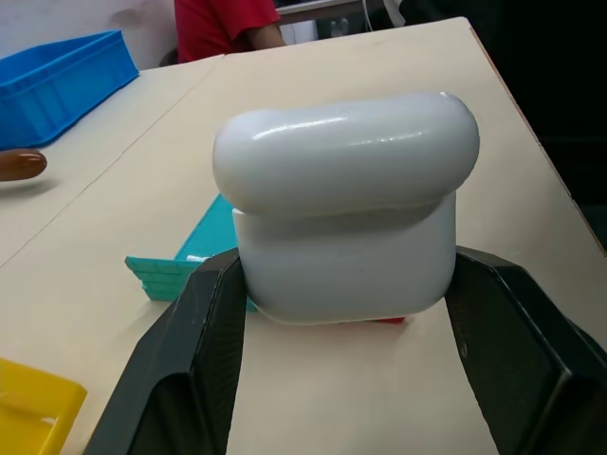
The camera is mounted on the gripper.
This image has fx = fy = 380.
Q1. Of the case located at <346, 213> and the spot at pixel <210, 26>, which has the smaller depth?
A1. The case located at <346, 213>

